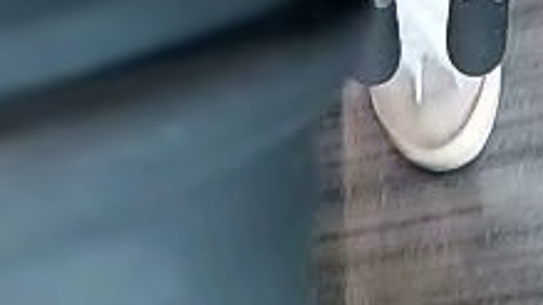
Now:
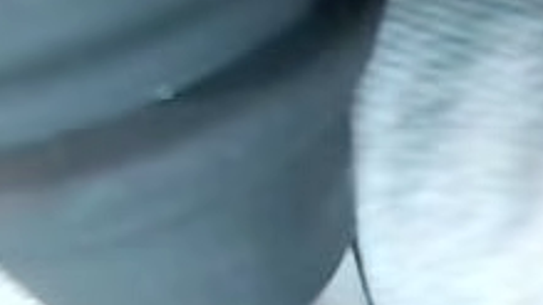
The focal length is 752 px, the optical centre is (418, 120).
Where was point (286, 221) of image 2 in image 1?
on the gripper
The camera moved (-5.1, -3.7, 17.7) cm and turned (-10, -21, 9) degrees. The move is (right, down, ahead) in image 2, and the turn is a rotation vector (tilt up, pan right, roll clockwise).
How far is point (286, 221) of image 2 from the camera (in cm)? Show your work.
In image 1: it moves with the camera, so can't triangulate
Depth ≈ 6.8 cm
